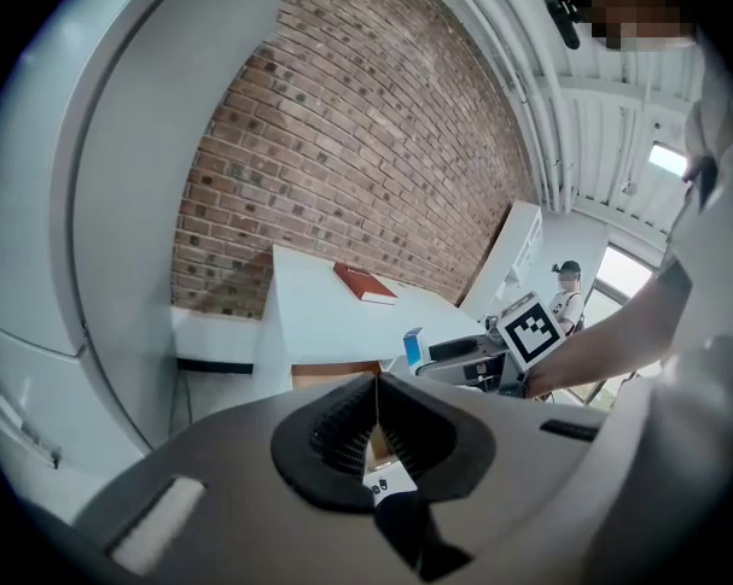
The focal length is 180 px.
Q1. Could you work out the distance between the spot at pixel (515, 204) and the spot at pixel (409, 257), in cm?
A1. ~139.4 centimeters

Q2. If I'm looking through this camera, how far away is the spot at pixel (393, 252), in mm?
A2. ~1063 millimeters

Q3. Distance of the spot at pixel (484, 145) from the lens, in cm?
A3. ~95.7 centimeters

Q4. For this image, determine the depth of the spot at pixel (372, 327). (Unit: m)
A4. ~0.478 meters

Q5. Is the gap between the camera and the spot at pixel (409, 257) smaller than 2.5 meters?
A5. yep

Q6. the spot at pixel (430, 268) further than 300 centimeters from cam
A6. nope

